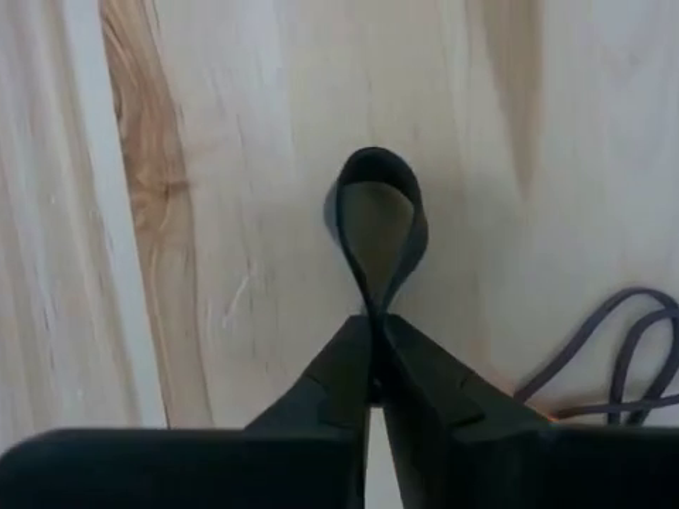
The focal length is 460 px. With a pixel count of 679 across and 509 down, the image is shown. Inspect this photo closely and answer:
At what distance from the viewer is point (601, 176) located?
129 millimetres

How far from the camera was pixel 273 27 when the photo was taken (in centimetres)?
11.9

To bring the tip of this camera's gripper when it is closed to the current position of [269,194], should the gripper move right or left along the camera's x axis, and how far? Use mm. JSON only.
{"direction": "left", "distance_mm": 27}

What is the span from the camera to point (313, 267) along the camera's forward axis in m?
0.12

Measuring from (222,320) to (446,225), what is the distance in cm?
6.5

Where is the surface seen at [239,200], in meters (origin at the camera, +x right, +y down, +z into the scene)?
(-0.026, -0.014, 0.120)

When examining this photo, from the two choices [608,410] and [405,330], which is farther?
[608,410]

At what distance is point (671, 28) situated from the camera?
129mm

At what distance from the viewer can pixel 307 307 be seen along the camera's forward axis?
0.12m

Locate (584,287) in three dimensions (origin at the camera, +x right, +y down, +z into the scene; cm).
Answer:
(6.9, 0.9, 12.9)

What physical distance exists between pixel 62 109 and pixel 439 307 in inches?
4.35

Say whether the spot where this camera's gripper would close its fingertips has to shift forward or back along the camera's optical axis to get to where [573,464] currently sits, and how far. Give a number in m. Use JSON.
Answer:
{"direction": "back", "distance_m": 0.074}

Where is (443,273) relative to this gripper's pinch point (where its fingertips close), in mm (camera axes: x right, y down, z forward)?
(19, -15, 16)

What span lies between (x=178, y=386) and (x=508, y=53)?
12.6cm

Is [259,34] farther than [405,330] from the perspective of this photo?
Yes

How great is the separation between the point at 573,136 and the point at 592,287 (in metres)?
0.04

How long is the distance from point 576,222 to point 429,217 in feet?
0.14

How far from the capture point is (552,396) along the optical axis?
0.13 meters

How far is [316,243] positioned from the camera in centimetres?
12.2

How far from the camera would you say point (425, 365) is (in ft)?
0.25

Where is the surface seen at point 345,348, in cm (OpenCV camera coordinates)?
(0.1, 1.7, 8.5)

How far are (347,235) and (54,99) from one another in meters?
0.08

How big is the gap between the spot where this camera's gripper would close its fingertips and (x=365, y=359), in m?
0.03

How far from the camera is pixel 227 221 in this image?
119 millimetres
